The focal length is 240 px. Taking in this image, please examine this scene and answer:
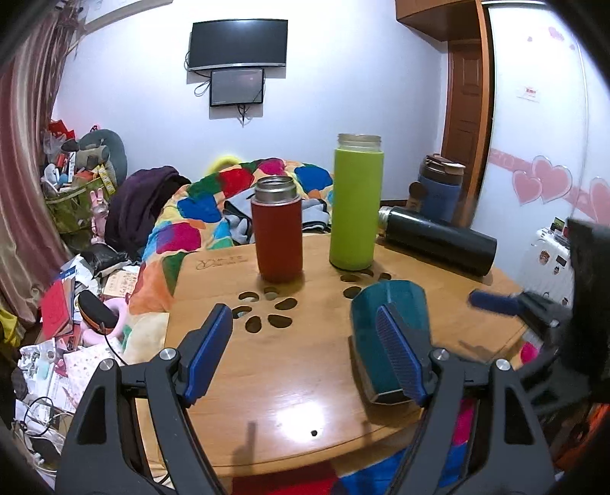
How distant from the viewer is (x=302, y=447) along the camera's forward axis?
0.415 feet

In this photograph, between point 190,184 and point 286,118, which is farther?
point 286,118

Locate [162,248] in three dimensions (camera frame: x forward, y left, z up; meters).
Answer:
(0.563, 0.398, -0.007)

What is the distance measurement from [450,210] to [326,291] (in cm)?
27.2

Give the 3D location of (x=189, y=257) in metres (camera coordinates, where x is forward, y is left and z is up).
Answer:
(0.358, 0.195, -0.018)

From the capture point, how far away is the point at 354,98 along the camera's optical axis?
1.737 meters

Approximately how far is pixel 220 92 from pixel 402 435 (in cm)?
193.2

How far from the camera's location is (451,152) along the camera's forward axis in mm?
2027

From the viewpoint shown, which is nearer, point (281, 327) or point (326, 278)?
point (281, 327)

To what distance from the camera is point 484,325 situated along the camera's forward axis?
21.5 centimetres

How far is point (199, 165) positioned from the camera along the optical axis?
5.510 ft

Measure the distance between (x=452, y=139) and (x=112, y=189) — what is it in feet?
10.450

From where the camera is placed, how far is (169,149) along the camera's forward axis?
59.80 inches

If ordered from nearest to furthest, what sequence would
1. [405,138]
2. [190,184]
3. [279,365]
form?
[279,365] < [190,184] < [405,138]

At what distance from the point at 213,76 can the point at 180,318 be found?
5.855ft

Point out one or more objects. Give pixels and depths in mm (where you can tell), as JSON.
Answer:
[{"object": "tall green bottle", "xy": [354, 201], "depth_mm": 279}, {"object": "round wooden table", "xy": [297, 364], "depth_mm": 196}, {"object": "red flask", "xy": [278, 227], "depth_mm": 263}, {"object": "black flask", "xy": [434, 239], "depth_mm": 326}, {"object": "blue mug", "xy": [438, 190], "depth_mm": 340}, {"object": "dark teal faceted cup", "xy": [370, 327]}]

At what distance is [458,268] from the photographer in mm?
325

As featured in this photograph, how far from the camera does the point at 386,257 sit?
35.7cm
